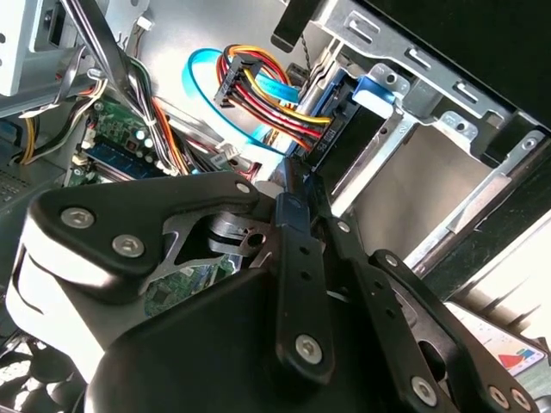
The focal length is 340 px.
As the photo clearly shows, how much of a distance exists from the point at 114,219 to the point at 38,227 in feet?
0.047

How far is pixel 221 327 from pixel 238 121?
0.841 feet

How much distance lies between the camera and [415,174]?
0.790 ft

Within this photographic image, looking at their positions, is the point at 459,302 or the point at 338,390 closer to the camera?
the point at 338,390

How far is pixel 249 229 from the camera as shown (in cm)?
11.2

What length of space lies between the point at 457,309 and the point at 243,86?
35.0cm

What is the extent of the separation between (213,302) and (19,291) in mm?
47

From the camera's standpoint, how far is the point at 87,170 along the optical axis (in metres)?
0.308

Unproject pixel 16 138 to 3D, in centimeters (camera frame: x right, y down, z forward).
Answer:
(-25.0, -6.4, 32.6)

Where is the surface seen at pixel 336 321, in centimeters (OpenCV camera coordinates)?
(1.5, 2.9, 8.4)

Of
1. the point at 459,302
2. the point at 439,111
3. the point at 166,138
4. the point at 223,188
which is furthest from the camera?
the point at 459,302

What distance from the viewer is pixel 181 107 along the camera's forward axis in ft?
1.003

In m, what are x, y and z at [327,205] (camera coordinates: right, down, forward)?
(0.021, 0.000, 0.134)

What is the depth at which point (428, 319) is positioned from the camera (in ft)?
0.334

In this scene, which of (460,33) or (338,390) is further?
(460,33)

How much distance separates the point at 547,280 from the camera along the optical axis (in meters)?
0.355

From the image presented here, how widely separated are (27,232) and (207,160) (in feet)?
0.649

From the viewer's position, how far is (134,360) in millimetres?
56

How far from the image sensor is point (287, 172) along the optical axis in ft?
0.466

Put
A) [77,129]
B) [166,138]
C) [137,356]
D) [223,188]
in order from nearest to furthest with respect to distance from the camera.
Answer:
[137,356], [223,188], [166,138], [77,129]

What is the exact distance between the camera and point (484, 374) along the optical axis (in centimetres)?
8.5

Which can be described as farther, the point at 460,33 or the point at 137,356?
the point at 460,33

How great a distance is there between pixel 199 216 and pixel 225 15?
23.2cm
